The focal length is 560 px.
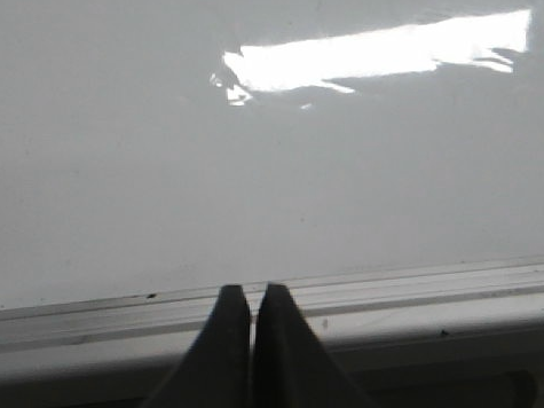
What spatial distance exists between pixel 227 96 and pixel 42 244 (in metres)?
0.070

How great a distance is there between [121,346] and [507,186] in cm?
12.3

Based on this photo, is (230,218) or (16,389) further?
(230,218)

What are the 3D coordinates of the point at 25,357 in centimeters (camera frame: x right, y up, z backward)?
(-6.3, -3.9, -14.7)

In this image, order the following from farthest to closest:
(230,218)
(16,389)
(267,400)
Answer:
(230,218)
(16,389)
(267,400)

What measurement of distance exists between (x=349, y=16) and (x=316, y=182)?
5.7cm

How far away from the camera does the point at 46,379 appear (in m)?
0.146

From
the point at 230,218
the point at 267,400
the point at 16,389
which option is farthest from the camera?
the point at 230,218

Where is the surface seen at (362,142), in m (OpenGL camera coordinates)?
(0.028, 0.019, -0.176)

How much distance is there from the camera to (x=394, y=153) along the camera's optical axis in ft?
0.579

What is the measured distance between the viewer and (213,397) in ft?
0.247

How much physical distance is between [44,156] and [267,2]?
0.085 meters

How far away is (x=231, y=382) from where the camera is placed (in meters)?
0.079

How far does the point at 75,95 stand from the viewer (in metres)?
0.171

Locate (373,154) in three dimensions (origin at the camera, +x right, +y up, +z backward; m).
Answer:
(0.032, 0.016, -0.176)

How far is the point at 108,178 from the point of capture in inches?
6.60

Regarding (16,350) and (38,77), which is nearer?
(16,350)

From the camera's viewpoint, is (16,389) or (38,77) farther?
(38,77)

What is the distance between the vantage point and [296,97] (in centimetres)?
17.8

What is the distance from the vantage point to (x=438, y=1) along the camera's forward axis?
0.186m

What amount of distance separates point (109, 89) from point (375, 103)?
84 millimetres

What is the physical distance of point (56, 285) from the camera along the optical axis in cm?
16.0

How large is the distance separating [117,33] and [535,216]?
0.141 m
